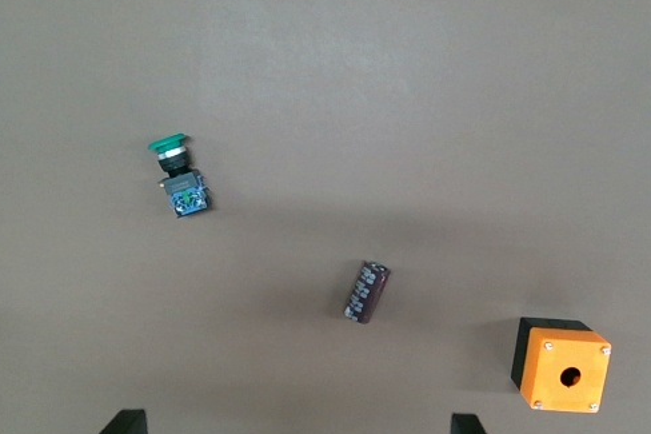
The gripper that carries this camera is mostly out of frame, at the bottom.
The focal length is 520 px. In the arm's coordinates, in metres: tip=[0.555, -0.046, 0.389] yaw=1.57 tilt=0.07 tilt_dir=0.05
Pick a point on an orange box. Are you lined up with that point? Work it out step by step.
Orange box: at (562, 367)
Spot straight below the gripper: (322, 226)
Gap right in the image ≈ 0.239 m
Gap up in the image ≈ -0.138 m
Image right, in the arm's axes = (cos(yaw), sin(yaw)) = (cos(1.57), sin(1.57)) = (0.001, 1.000)
Image up, in the arm's axes = (-sin(yaw), cos(yaw)) = (-1.000, 0.001)
Move = gap right × image right + gap up × image up = 0.239 × (0.001, 1.000) + (-0.138) × (-1.000, 0.001) = (0.138, 0.239) m
Goal = tip + move = (0.555, -0.046) + (0.138, 0.239) = (0.693, 0.193) m
Distance to move = √(0.138² + 0.239²) = 0.276 m
Lined up (within 0.02 m)? 0.276 ≥ 0.02, so no
